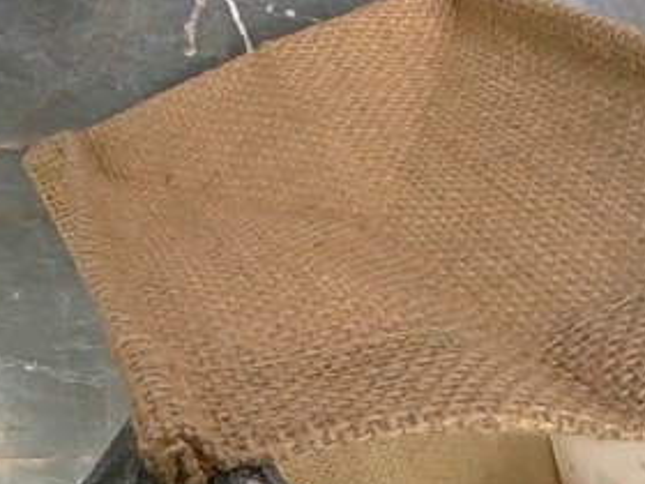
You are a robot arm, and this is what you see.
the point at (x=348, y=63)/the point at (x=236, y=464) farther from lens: The point at (x=348, y=63).
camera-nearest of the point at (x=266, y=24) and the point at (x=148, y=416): The point at (x=148, y=416).
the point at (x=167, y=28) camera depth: 0.252 m.
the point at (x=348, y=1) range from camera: 0.284 m.
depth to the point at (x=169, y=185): 0.240 m.
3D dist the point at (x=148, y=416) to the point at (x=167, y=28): 0.155 m.
